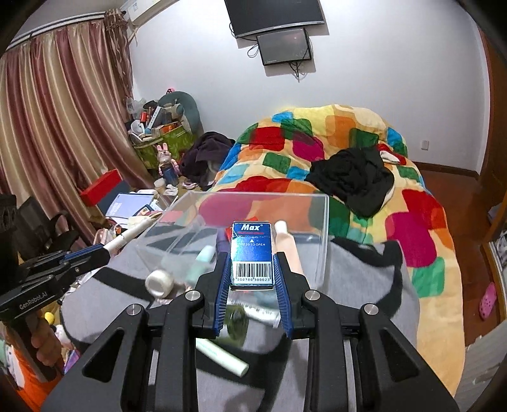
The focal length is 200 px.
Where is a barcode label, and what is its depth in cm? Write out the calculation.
Location: (252, 272)
Opposite edges: (252, 262), (252, 284)
Span in pixels = 284 − 262 = 22 px
True span ≈ 1.4 cm
Depth = focal length × true span ÷ span in pixels = 200 × 1.4 ÷ 22 = 12.7 cm
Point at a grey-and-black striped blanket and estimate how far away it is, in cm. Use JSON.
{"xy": [364, 275], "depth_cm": 21.9}
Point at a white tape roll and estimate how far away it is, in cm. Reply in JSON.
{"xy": [159, 282], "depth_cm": 23.9}
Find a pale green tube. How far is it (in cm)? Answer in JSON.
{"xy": [221, 354], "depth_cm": 16.2}
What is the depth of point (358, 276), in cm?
22.2
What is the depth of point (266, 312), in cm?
20.6
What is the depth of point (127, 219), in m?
0.805
